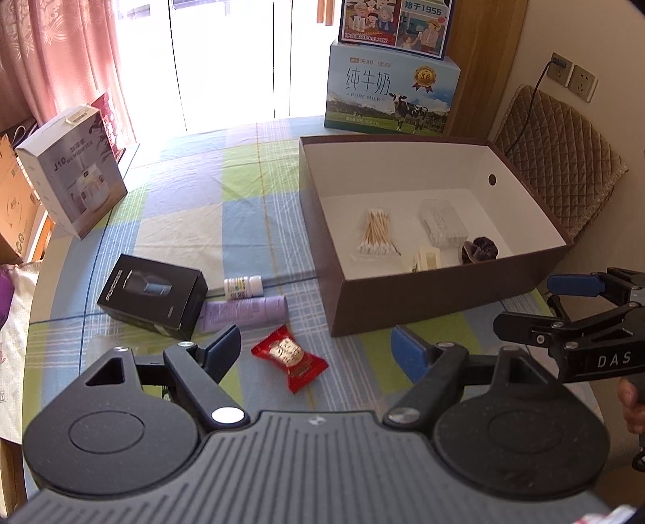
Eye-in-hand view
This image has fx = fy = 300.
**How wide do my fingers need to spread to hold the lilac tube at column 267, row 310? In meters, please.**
Approx. 0.033 meters.

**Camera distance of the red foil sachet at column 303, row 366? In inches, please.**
Approx. 11.6 inches.

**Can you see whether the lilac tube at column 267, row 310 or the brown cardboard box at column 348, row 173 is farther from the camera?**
The brown cardboard box.

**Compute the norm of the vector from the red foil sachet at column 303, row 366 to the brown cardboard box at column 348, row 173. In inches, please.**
Approx. 11.7 inches.

